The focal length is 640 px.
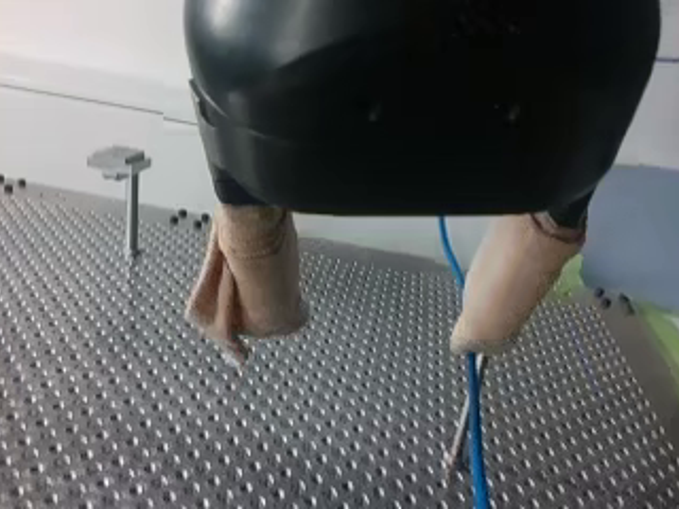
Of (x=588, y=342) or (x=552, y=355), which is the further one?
(x=588, y=342)

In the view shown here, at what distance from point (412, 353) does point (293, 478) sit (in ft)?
0.672

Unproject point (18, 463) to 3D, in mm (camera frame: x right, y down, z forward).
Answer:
(-189, 123, 379)

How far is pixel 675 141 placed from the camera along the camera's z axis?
4.281ft

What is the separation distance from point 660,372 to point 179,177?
94.9 cm

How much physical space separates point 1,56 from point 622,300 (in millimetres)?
1322

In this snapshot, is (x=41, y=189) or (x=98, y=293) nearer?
(x=98, y=293)

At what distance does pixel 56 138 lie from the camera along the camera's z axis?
4.178 ft

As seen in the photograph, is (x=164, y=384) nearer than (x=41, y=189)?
Yes

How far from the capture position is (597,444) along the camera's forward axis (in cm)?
48.3

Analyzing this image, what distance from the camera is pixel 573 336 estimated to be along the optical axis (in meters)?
0.659

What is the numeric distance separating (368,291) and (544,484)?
0.990 feet

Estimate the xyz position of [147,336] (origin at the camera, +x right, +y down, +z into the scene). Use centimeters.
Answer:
(-15.9, 6.8, 53.6)

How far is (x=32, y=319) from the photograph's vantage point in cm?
53.4

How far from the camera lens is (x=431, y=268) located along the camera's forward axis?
0.778 m

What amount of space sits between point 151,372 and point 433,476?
0.223m

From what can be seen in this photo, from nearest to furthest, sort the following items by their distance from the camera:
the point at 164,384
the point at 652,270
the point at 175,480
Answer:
the point at 175,480 → the point at 164,384 → the point at 652,270

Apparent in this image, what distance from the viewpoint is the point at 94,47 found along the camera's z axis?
1.420 meters

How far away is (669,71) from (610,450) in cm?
104.2

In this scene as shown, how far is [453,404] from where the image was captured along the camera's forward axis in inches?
19.91

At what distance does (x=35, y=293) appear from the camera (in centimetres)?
57.5

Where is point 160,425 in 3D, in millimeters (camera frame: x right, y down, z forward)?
(-120, 114, 430)

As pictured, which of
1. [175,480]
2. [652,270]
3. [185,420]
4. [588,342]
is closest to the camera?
[175,480]
